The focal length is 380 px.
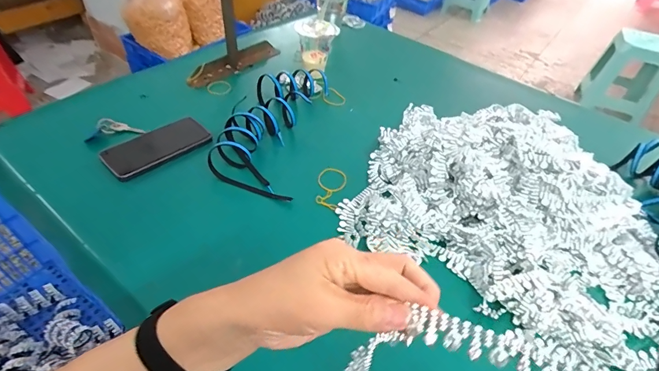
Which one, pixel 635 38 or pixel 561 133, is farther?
pixel 635 38

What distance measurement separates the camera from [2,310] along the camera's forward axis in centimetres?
109.7

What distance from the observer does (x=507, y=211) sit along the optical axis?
20.71 inches

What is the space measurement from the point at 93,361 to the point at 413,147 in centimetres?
49.1

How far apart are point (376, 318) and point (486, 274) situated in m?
0.312

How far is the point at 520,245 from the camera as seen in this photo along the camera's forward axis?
50.6 centimetres

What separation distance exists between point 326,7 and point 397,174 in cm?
58.0

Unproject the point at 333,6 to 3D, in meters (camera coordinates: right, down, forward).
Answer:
(0.009, -0.451, 0.957)

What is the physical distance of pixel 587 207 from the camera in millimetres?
555

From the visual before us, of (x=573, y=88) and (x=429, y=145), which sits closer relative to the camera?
(x=429, y=145)

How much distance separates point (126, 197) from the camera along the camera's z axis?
720mm

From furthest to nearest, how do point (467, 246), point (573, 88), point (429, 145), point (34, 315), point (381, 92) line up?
1. point (573, 88)
2. point (34, 315)
3. point (381, 92)
4. point (429, 145)
5. point (467, 246)

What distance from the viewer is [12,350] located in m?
0.976

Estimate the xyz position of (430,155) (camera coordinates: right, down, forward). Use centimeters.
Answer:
(15.3, -4.6, 57.2)

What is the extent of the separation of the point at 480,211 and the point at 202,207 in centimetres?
53.7

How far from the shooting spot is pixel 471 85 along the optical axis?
897 millimetres

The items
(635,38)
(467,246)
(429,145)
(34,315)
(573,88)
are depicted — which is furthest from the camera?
(573,88)

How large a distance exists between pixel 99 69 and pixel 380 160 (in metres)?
2.462

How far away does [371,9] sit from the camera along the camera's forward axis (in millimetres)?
2467

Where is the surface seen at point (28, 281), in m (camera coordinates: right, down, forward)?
(-0.946, 0.300, 1.190)

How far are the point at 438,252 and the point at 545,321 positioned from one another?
14.6 centimetres

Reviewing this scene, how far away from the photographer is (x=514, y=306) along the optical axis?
17.93 inches
